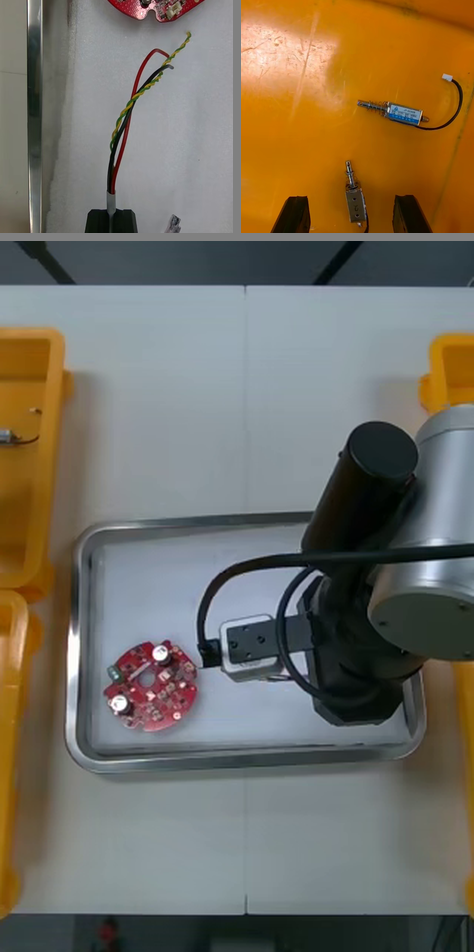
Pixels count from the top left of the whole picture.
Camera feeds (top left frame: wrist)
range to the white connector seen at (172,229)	168 mm
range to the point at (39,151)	151 mm
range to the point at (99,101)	161 mm
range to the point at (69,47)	156 mm
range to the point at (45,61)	142 mm
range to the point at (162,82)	152 mm
